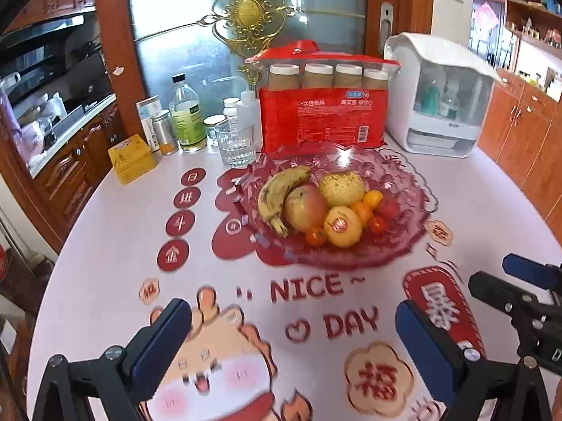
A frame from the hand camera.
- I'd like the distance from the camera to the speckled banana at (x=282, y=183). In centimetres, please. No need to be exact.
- roughly 35 centimetres
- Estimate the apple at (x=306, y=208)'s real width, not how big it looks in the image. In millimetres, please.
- roughly 64 millimetres
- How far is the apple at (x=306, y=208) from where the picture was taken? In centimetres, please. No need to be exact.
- roughly 33 centimetres
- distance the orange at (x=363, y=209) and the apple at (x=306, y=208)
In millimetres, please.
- roughly 87 millimetres
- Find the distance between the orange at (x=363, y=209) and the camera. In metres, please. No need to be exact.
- roughly 0.34 metres
